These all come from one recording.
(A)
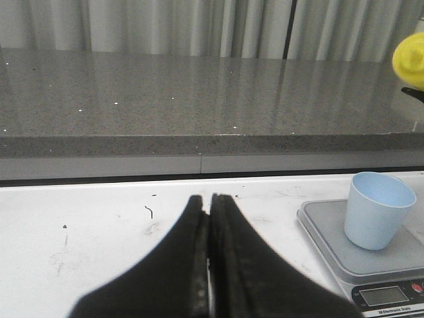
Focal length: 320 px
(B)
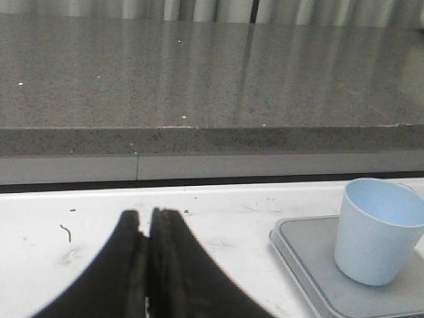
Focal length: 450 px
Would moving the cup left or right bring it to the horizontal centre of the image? Left
